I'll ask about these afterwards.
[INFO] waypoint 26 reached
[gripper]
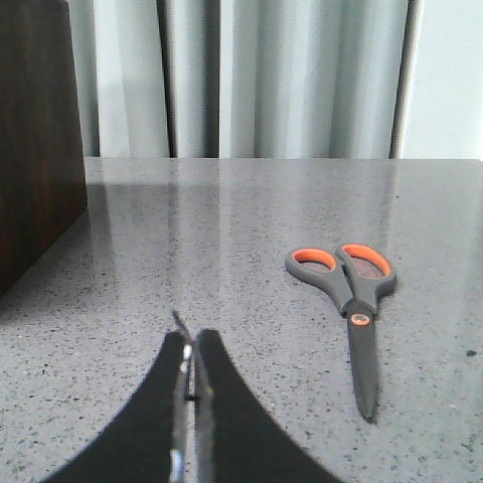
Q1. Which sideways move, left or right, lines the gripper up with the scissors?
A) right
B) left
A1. A)

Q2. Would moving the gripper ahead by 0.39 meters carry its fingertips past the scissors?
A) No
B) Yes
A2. B)

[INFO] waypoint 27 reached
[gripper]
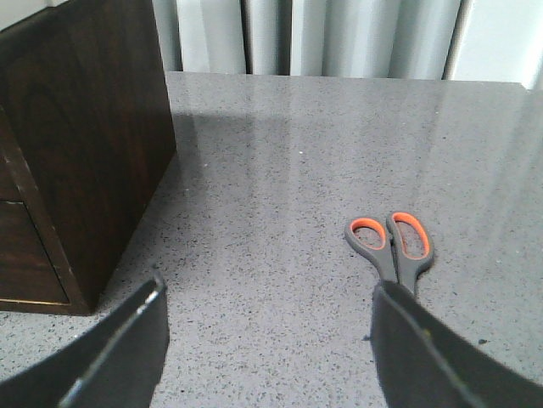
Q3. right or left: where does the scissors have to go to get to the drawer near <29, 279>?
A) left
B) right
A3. A)

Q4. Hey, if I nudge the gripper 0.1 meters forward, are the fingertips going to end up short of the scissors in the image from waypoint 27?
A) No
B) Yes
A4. B)

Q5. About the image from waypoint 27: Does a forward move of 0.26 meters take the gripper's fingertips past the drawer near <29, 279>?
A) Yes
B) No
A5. A)

